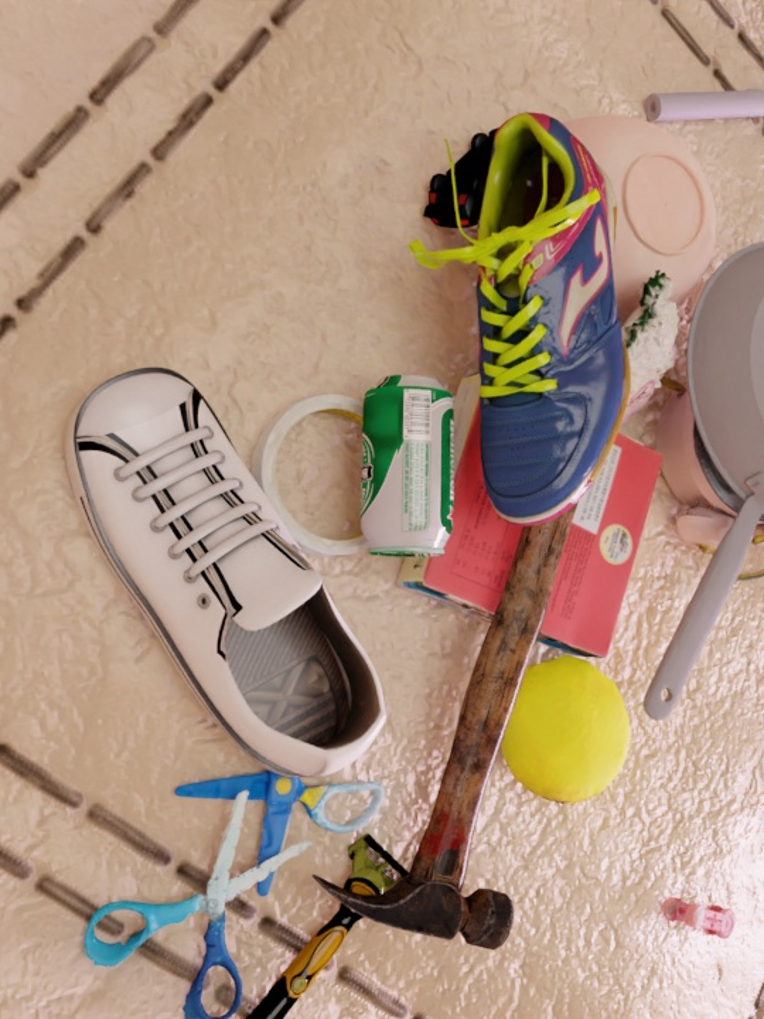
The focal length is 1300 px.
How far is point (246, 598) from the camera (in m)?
0.64
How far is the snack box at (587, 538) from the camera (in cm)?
82.3
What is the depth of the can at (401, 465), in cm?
74.6
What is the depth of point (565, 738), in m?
0.80
